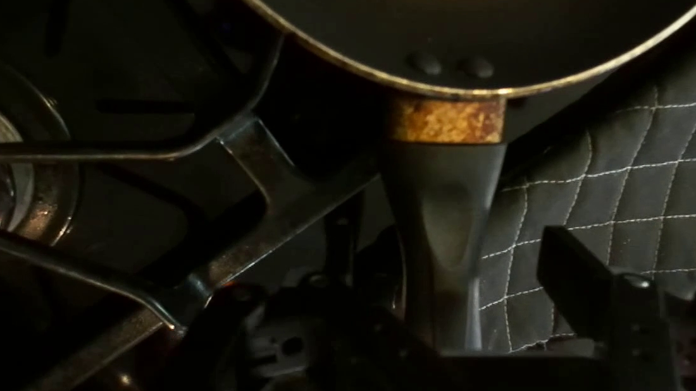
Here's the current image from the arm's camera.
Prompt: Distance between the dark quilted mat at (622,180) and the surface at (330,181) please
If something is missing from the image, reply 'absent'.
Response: 6.3 inches

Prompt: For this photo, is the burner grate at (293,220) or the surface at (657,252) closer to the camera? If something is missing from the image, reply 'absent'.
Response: the burner grate at (293,220)

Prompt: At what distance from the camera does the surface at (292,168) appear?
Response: 7.9 inches

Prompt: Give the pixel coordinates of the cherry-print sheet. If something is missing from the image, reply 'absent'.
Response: absent

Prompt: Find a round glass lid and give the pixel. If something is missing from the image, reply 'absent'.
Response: absent

